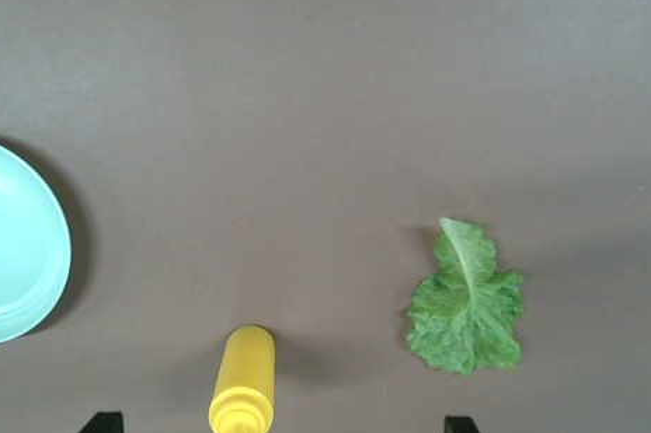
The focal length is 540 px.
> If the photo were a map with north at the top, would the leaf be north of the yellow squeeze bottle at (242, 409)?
yes
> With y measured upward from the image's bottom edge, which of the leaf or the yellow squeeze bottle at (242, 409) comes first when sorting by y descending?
the leaf
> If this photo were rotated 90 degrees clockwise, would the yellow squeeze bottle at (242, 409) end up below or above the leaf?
above
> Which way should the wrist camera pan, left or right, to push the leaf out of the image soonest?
left
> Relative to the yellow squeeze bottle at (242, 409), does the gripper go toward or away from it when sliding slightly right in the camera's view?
away from
